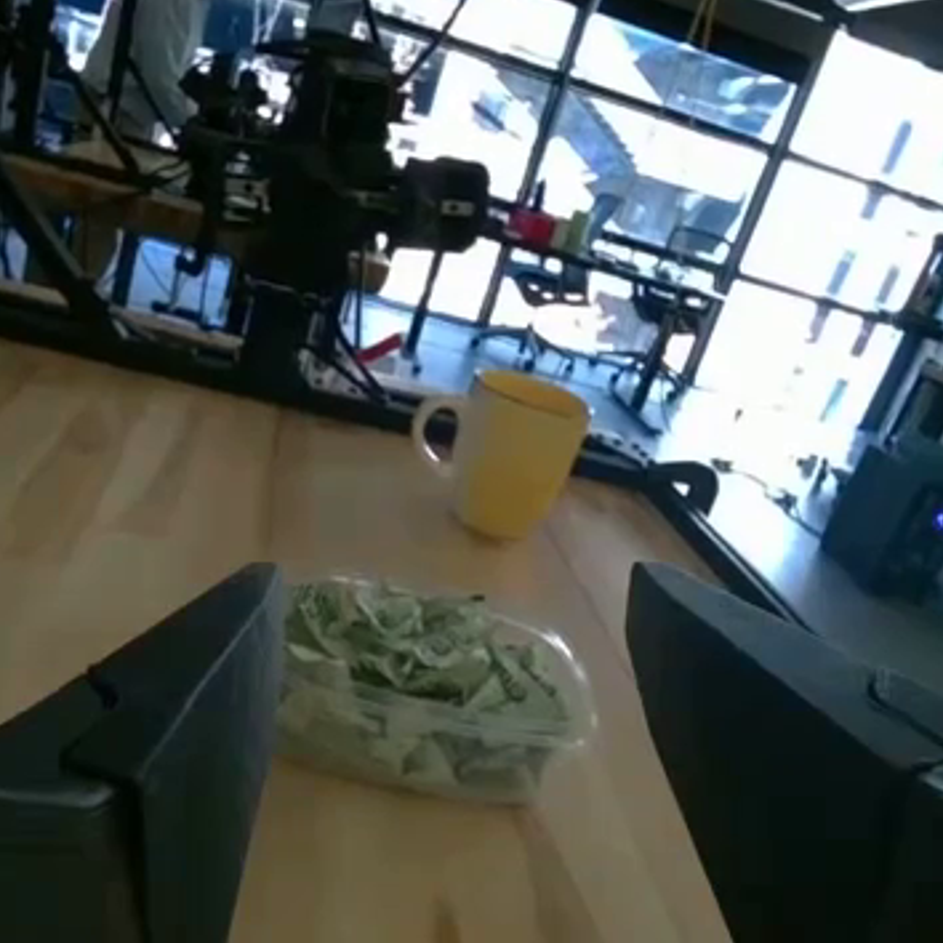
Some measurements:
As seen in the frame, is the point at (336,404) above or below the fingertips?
above

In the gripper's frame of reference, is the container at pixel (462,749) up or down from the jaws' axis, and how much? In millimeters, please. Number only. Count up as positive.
-170

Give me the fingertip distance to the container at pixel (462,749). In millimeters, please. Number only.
251

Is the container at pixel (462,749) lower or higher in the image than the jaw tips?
lower

